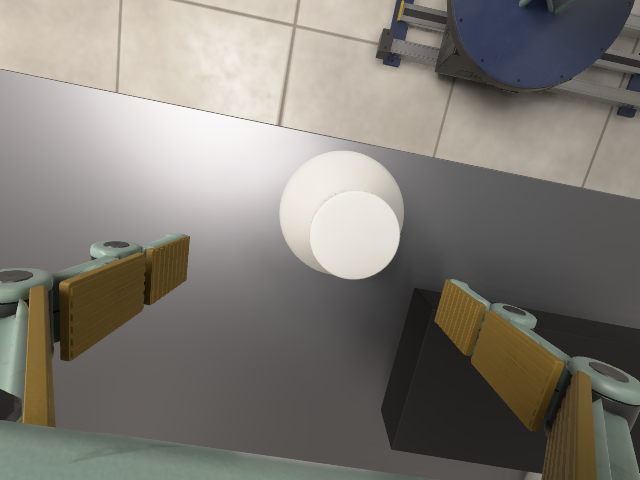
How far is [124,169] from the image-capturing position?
0.361 m

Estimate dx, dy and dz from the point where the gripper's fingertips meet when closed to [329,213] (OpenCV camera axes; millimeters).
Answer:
(8, -41, -45)

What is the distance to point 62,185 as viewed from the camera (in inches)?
14.39

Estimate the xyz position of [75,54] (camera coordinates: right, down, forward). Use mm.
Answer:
(-872, -662, 1017)

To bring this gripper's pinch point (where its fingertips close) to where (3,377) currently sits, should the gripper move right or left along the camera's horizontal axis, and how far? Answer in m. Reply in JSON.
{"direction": "left", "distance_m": 0.073}

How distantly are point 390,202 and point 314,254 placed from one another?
0.089 metres

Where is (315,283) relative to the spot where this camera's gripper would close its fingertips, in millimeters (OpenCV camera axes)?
(-4, 33, 195)

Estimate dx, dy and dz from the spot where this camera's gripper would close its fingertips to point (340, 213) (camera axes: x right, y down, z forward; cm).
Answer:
(1.4, -4.1, -4.5)

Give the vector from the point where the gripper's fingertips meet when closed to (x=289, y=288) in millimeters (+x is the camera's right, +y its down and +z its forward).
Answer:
(-40, 40, 196)

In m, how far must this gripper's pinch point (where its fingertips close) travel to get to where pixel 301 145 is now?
0.215

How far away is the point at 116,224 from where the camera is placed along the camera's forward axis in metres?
0.376

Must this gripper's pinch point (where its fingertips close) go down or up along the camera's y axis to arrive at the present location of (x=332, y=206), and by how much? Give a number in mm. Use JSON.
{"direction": "up", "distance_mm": 45}

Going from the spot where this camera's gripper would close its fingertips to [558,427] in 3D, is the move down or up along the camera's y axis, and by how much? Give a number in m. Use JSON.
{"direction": "down", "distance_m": 0.037}

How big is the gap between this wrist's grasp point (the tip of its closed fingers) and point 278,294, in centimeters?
21.1

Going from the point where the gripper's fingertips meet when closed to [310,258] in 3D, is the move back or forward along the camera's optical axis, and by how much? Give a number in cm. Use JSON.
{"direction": "forward", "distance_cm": 3.4}

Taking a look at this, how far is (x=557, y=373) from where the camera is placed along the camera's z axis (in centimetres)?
10.9

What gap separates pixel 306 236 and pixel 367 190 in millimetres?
55

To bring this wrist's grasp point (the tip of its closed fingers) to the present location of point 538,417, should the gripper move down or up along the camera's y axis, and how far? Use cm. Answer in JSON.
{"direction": "down", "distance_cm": 4.3}

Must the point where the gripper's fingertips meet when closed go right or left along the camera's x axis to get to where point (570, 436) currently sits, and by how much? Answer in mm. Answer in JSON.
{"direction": "right", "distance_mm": 67}

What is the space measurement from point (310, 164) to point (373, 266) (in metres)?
0.111
